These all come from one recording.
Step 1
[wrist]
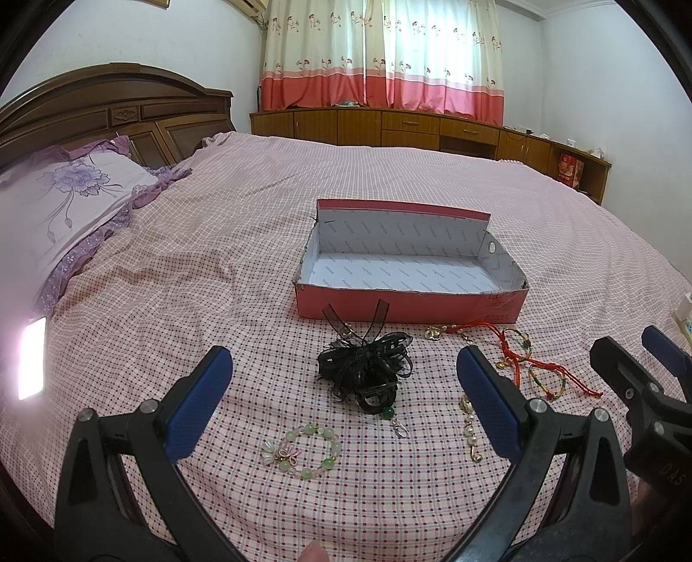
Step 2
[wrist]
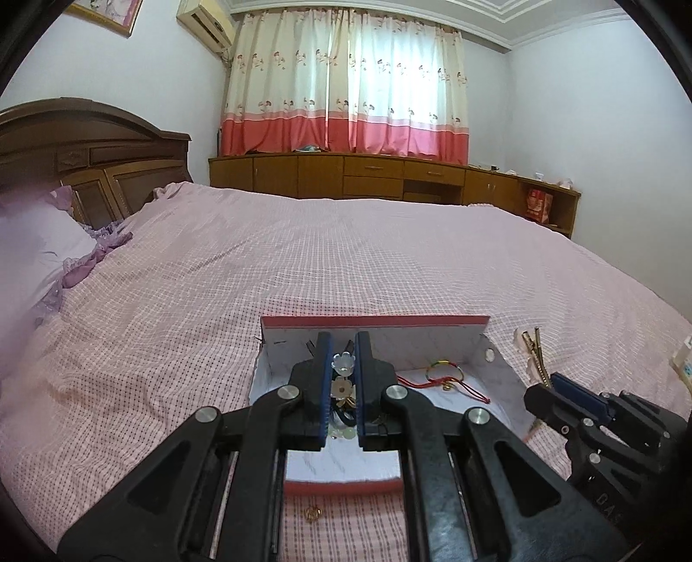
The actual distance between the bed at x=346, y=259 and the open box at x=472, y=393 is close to 40 cm.
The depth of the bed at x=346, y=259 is 59 cm.
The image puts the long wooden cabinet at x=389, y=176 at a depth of 206 cm.
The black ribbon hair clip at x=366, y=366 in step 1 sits 19 cm from the camera.
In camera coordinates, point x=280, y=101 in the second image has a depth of 195 cm.
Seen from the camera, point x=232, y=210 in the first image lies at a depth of 53 cm.
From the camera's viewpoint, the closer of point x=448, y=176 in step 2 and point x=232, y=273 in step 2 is point x=232, y=273 in step 2.
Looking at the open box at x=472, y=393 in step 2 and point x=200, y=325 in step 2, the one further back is point x=200, y=325 in step 2.
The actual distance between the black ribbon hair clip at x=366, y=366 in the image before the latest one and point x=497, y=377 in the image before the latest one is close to 13 cm.
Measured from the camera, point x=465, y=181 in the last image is 204 cm away.
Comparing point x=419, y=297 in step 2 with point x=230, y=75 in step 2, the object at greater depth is point x=230, y=75 in step 2.
